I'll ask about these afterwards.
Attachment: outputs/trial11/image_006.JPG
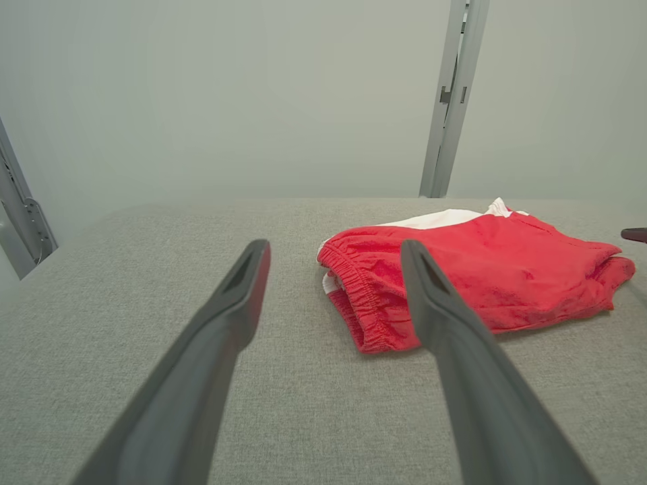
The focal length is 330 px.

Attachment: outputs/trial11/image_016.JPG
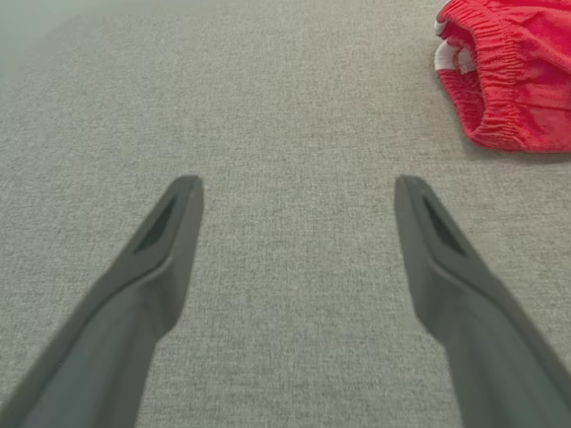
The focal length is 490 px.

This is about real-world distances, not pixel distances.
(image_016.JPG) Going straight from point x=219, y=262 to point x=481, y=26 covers 7 in.
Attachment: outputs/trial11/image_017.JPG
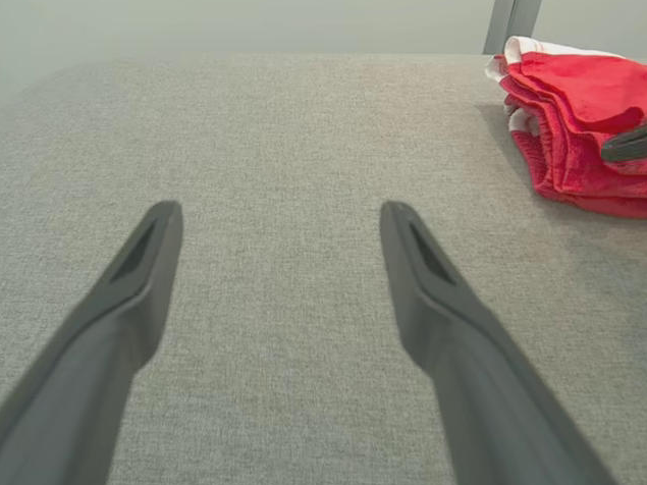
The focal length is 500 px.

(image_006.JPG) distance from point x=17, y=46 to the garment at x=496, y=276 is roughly 36 in
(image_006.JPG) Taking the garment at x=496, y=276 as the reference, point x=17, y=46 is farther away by 14 in.
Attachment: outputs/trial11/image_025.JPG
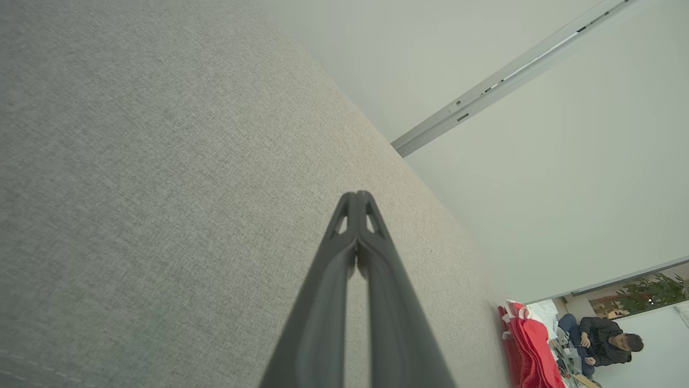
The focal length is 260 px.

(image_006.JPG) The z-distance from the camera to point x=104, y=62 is 25 in.
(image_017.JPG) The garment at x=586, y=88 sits 13 in from the camera.
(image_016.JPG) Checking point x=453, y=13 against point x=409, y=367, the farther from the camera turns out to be point x=453, y=13.
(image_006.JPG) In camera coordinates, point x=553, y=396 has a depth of 9 in.
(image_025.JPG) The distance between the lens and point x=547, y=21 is 23 in.
